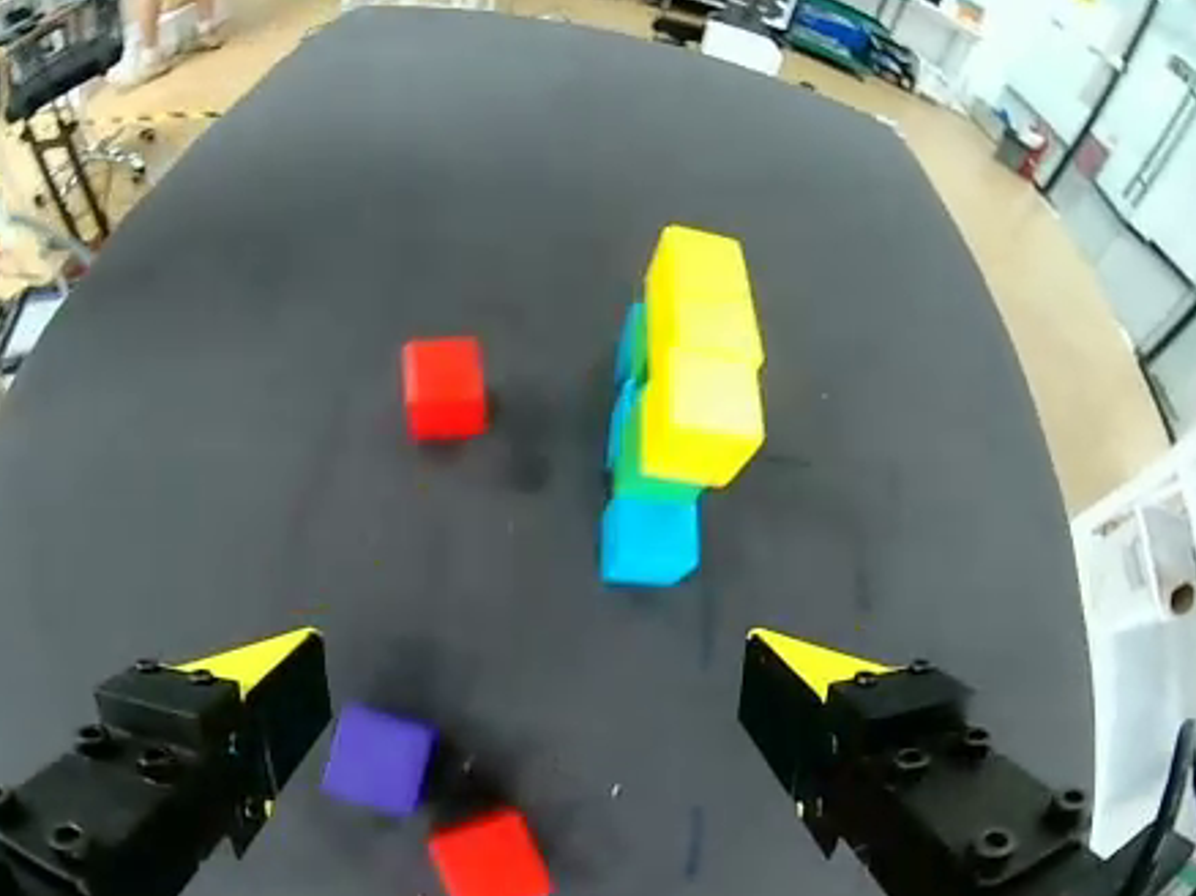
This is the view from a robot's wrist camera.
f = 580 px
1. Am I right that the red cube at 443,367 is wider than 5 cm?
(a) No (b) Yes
(a)
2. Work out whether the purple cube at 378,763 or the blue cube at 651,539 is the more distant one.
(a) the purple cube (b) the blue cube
(b)
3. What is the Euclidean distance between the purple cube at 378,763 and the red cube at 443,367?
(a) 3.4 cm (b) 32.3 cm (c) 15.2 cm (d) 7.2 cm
(c)
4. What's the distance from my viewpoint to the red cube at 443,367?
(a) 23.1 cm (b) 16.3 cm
(a)
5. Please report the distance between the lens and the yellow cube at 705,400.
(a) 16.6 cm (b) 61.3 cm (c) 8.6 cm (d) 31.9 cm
(a)
